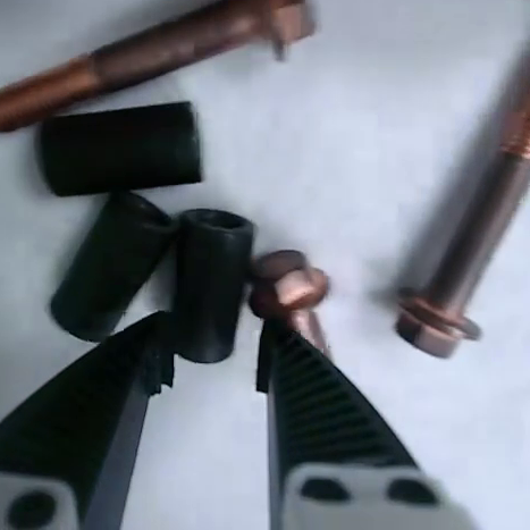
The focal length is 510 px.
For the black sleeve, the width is 19 millimetres.
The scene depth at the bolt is 117 millimetres.
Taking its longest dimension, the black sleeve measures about 41 millimetres.
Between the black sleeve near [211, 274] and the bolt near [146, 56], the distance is 54 millimetres.
